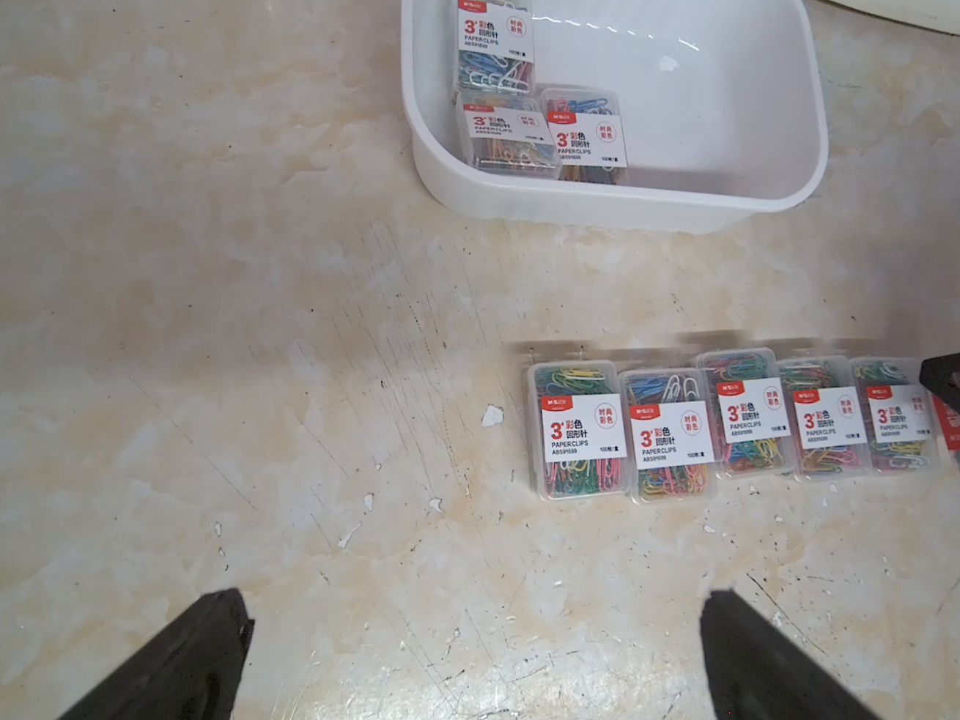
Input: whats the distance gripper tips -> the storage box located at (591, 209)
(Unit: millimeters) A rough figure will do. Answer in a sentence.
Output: The gap is 225 mm.
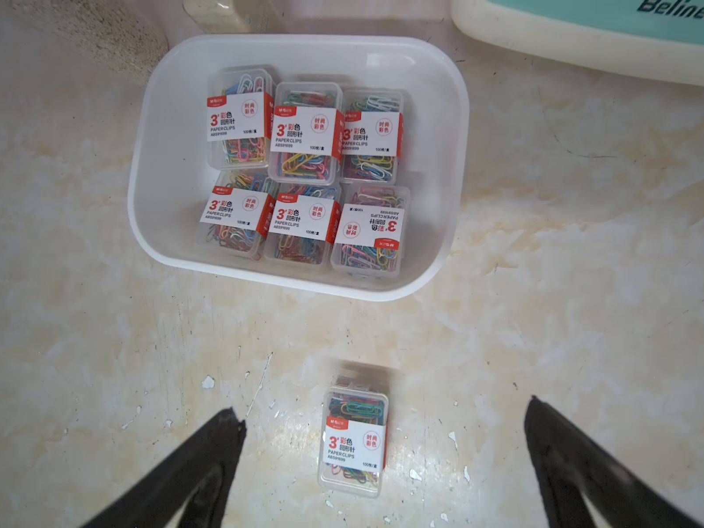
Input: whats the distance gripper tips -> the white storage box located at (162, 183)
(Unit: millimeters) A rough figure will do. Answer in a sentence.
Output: The gap is 265 mm.
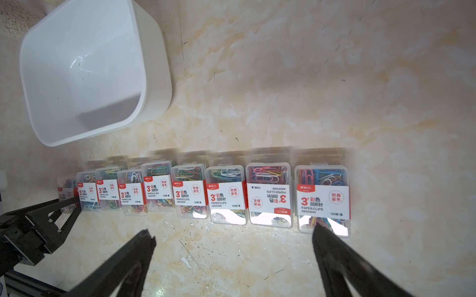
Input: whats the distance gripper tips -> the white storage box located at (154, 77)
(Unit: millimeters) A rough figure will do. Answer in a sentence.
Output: The gap is 195 mm.
